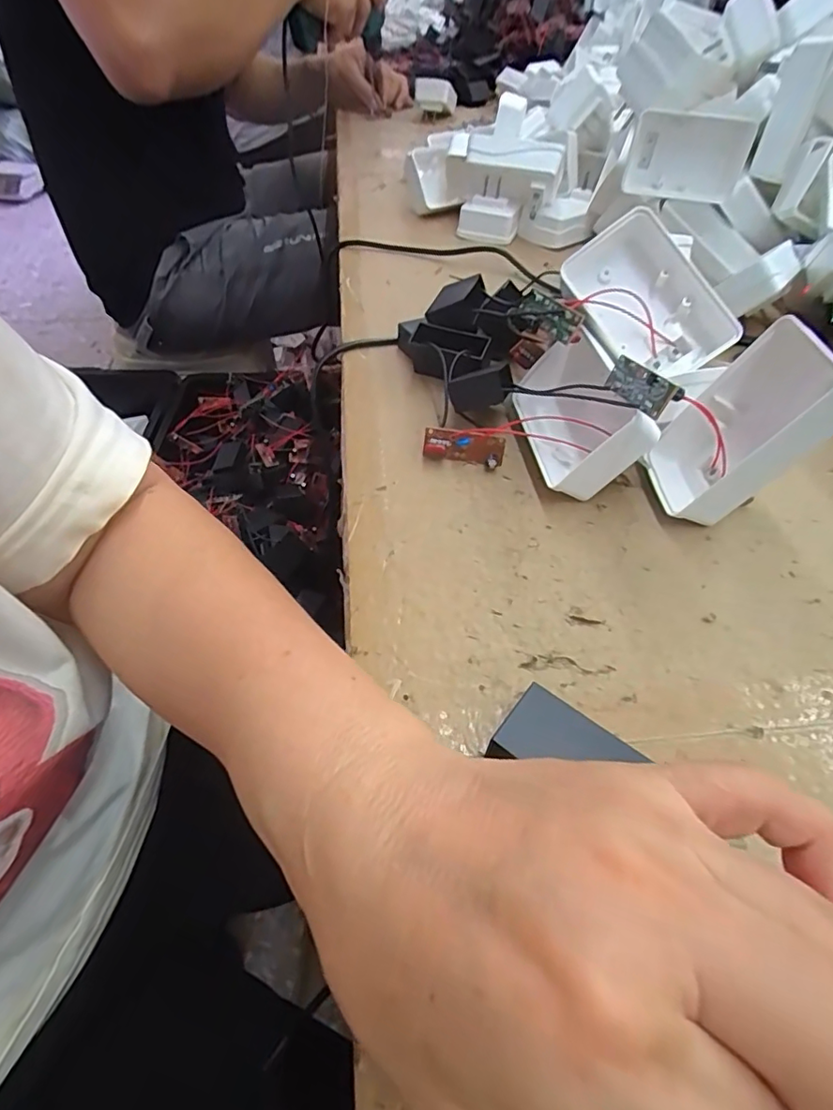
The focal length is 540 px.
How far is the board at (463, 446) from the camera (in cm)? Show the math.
Edge pixels: (424, 440), (503, 454)
True size ≈ 4.5 cm
Size in pixels = √((503 - 424)² + (454 - 440)²) = 80 px
Distance from the camera = focal length · true size / size in pixels = 540 · 4.5 / 80 = 30.4 cm
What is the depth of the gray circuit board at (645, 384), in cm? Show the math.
Edge pixels: (615, 362), (682, 398)
True size ≈ 3.5 cm
Size in pixels = √((682 - 615)² + (398 - 362)²) = 76 px
Distance from the camera = focal length · true size / size in pixels = 540 · 3.5 / 76 = 24.9 cm
